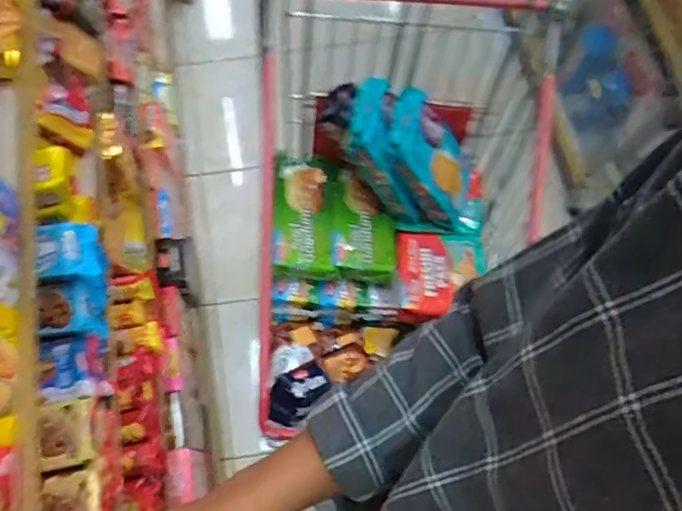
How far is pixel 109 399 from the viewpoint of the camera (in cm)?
67.8

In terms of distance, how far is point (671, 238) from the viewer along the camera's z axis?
0.800ft

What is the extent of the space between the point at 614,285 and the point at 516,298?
4.68 inches

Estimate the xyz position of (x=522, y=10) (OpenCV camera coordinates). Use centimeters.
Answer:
(24.3, -33.2, 81.4)

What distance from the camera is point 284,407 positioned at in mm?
787

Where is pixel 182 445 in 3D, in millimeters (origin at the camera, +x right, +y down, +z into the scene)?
(-312, 373, 1075)

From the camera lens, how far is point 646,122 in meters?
1.445

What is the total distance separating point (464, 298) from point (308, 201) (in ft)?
1.764

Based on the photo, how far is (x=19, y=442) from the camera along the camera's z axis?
447mm

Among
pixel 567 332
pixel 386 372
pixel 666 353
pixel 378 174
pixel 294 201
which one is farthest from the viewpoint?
pixel 294 201

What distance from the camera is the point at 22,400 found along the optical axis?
1.525 ft

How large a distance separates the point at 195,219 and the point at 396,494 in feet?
3.930

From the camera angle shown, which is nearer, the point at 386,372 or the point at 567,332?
the point at 567,332

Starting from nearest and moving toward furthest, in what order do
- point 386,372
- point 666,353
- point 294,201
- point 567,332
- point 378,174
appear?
point 666,353 < point 567,332 < point 386,372 < point 378,174 < point 294,201

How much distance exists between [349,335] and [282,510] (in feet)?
1.880

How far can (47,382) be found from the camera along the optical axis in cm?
63.0

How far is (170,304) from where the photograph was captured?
1094 mm

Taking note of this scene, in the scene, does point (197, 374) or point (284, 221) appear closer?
point (284, 221)

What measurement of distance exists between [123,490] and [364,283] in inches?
18.49

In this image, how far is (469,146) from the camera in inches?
39.08

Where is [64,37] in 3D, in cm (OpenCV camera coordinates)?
(-41.0, -32.3, 81.8)

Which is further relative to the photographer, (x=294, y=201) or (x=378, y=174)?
(x=294, y=201)

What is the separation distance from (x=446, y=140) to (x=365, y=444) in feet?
2.010
